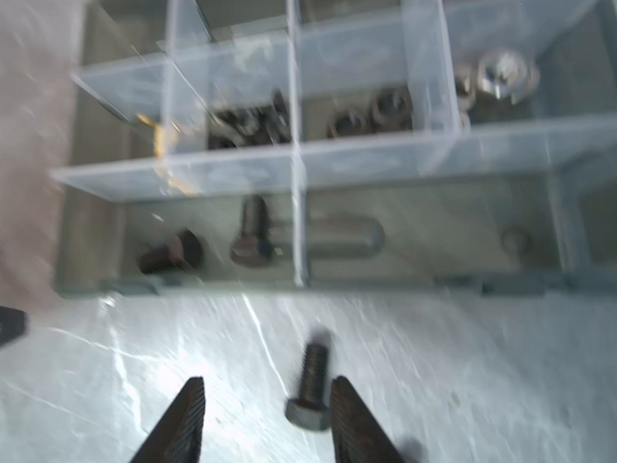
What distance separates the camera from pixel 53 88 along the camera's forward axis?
233mm

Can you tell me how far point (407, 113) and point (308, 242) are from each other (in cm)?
9.6

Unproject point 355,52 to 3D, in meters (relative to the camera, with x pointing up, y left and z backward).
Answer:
(0.097, -0.026, -0.172)

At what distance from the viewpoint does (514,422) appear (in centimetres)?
17.2

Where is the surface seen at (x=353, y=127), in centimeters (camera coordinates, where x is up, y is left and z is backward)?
(6.4, -2.8, -19.5)

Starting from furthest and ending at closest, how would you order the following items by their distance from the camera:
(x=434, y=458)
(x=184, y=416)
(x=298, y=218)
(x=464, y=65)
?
1. (x=464, y=65)
2. (x=434, y=458)
3. (x=298, y=218)
4. (x=184, y=416)

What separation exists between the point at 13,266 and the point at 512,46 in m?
0.38

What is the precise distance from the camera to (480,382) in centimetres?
17.6

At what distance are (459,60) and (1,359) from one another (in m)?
0.39

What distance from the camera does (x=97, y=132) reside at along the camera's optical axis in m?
0.19

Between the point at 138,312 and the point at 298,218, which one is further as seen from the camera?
the point at 138,312

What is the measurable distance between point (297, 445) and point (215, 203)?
154 millimetres

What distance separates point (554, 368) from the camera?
0.574ft

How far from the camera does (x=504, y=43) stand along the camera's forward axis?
180mm

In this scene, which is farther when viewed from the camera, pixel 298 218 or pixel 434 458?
pixel 434 458

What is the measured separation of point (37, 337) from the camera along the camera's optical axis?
0.648 ft

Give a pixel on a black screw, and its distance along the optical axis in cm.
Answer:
(309, 387), 16.4 cm

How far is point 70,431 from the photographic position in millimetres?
185
